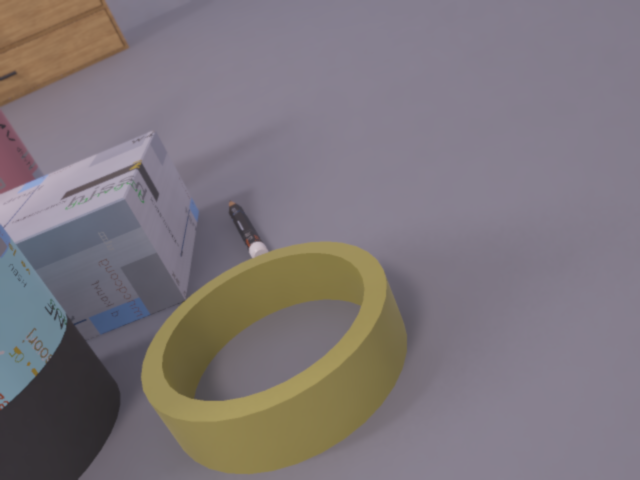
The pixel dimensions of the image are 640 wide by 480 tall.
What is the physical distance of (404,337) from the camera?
0.657ft

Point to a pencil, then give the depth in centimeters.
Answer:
(246, 230), 31.0 centimeters

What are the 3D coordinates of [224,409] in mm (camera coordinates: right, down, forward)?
(-28, 49, 170)

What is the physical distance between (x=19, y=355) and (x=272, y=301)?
97mm

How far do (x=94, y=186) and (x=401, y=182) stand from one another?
0.517 ft

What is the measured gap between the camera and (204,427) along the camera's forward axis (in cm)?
17.1

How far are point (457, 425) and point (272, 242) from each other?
16.3cm

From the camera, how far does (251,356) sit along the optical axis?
228mm

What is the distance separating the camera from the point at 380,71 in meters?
0.510

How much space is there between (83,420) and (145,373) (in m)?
0.032

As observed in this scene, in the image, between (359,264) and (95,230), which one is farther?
(95,230)

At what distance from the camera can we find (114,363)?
26.1 centimetres

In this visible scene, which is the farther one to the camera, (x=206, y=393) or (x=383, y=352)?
(x=206, y=393)

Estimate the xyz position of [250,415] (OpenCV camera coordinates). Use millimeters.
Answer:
(-20, 50, 165)

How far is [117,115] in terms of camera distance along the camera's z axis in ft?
2.685

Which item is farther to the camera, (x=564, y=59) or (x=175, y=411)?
(x=564, y=59)

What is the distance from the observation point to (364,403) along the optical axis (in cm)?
17.7

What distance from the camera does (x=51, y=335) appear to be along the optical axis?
0.672ft
